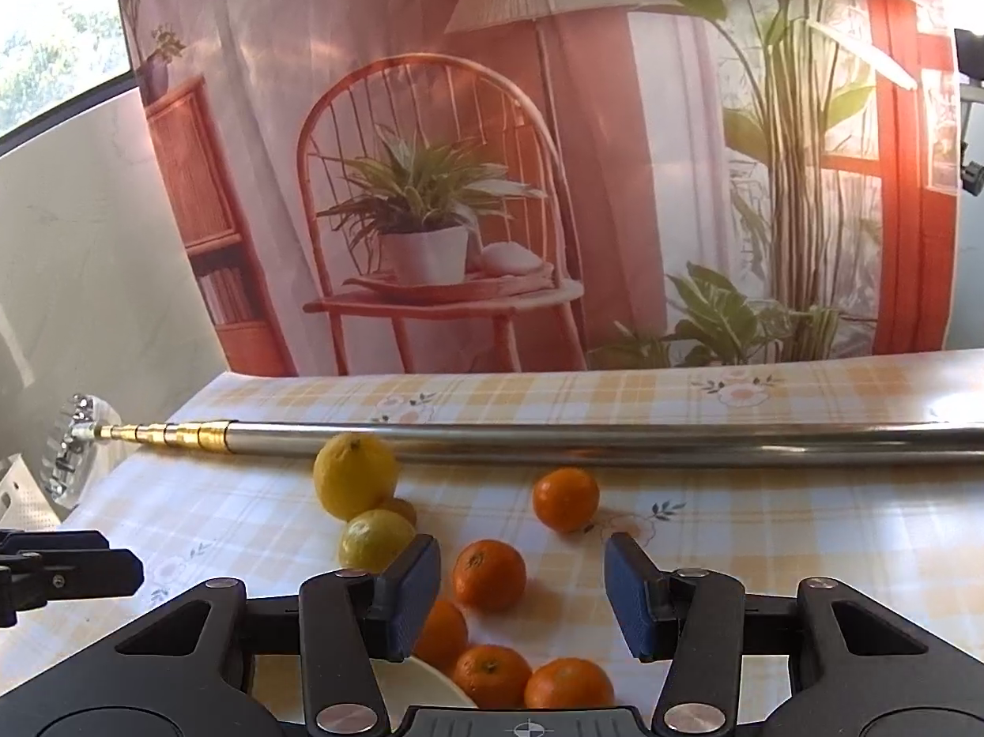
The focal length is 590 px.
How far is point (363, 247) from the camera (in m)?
0.850
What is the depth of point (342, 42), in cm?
66.8
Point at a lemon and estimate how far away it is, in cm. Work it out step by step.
Location: (353, 470)
Endpoints: (315, 490), (393, 454)
Apparent size = √((393 − 315)² + (490 − 454)²) = 86 px
Physical size ≈ 5.5 cm
Depth = focal length × physical size ÷ apparent size = 590 × 5.5 ÷ 86 = 37.7 cm
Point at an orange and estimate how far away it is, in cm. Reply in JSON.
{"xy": [490, 673], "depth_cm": 23.8}
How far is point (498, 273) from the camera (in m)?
0.807
